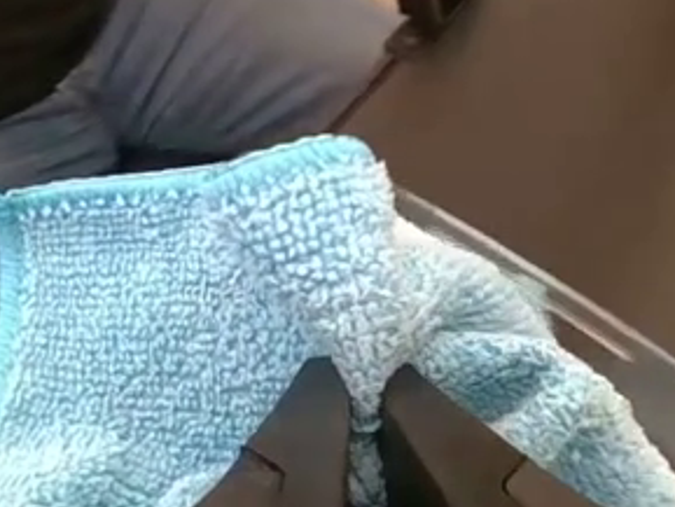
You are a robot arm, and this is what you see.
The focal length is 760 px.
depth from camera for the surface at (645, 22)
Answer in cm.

39.1 centimetres.

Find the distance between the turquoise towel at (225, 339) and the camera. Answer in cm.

11.9 centimetres.

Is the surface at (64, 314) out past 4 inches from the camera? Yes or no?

Yes.

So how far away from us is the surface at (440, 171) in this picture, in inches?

14.6 inches.

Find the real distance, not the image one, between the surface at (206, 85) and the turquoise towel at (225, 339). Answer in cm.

53.8 centimetres.

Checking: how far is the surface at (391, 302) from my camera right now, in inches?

4.1 inches.

